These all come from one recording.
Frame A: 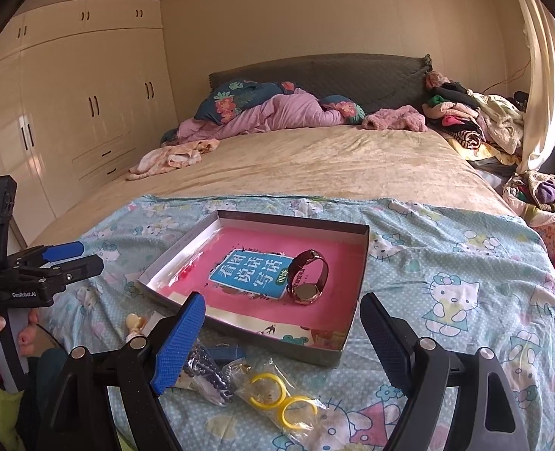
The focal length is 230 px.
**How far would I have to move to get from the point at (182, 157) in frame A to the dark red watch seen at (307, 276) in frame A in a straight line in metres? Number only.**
1.023

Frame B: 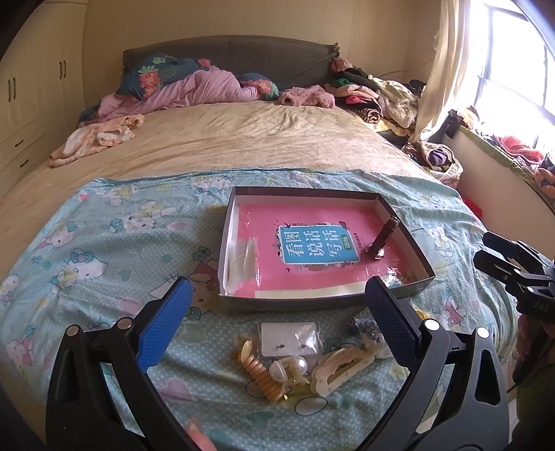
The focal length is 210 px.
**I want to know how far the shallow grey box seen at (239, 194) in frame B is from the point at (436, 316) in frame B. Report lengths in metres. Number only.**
0.402

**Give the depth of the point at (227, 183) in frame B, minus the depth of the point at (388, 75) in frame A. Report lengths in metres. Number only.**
-1.040

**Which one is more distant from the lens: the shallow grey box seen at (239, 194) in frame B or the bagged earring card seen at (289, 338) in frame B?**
shallow grey box

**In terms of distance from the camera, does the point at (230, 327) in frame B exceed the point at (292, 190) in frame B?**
No.

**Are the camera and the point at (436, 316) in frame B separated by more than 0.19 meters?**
Yes.

